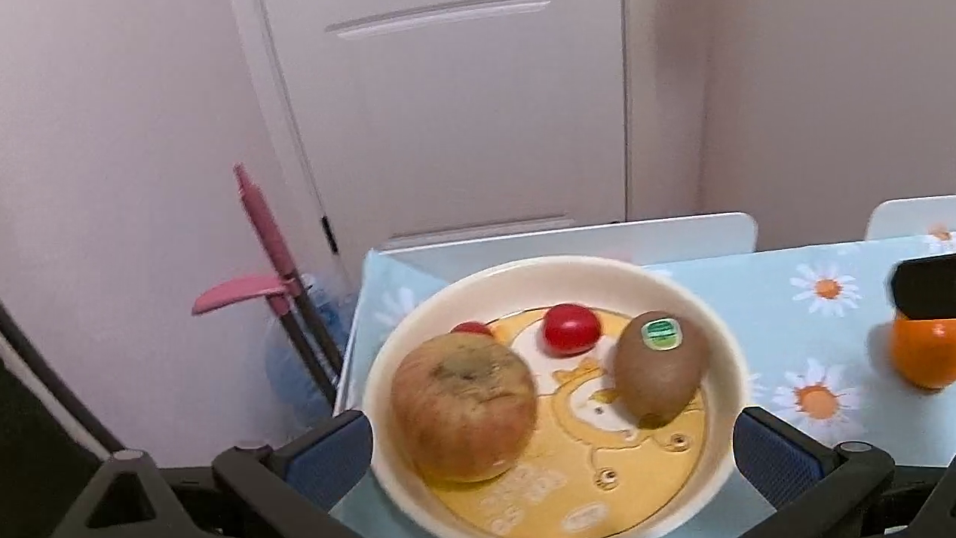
**If the arm was aimed at the kiwi but stopped at the apple, on which side of its target did it miss, right or left?**
left

**Is the strip of image to the left of the kiwi narrower than the strip to its right?**
no

